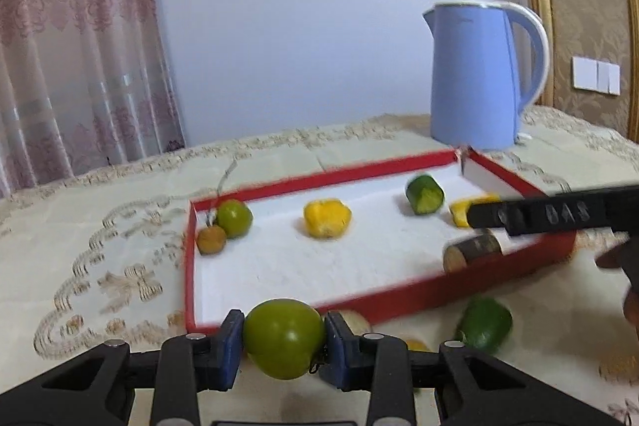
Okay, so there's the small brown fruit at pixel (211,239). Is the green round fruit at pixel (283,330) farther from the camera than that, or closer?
closer
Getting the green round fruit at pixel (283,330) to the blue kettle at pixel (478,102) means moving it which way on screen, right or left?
right
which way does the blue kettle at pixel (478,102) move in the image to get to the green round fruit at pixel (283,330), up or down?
down
